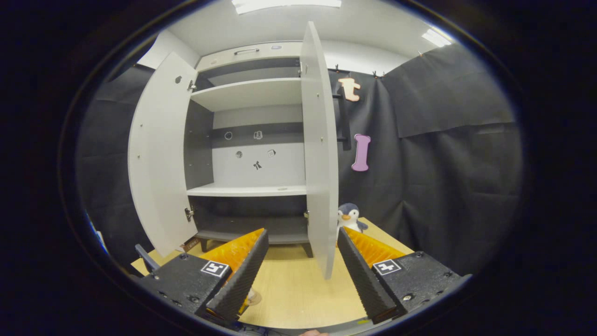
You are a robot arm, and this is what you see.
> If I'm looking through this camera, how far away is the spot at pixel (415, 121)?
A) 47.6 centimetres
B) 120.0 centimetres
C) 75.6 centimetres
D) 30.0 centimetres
C)
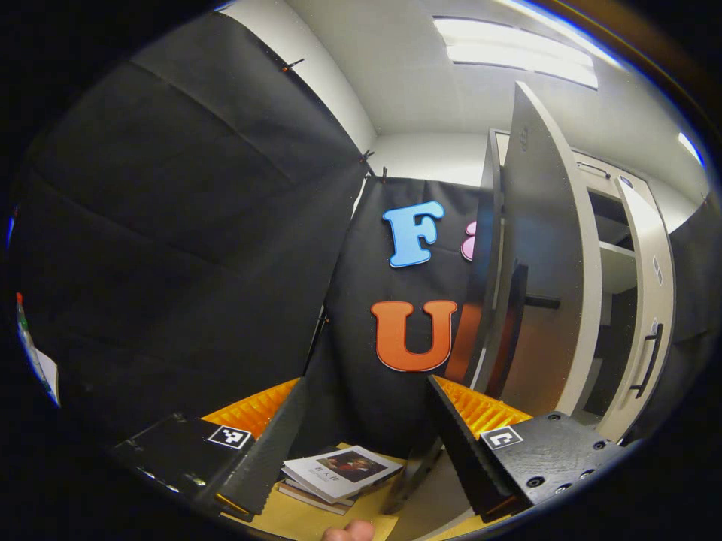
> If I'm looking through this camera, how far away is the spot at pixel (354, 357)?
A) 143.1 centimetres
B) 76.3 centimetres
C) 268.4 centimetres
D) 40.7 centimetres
B)
